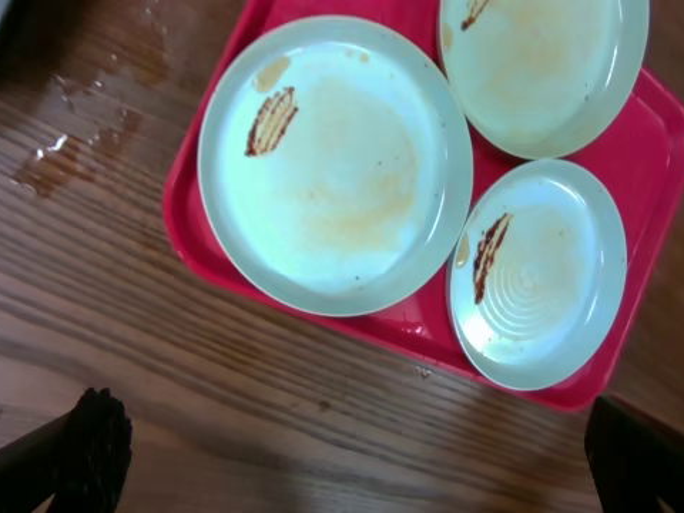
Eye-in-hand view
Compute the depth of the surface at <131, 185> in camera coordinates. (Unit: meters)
About 0.265 meters
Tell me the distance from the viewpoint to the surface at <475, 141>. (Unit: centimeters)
About 34.5 centimeters
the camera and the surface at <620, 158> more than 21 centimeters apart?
Yes
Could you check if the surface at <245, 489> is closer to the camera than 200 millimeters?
No
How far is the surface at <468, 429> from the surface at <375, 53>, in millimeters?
About 297 millimeters
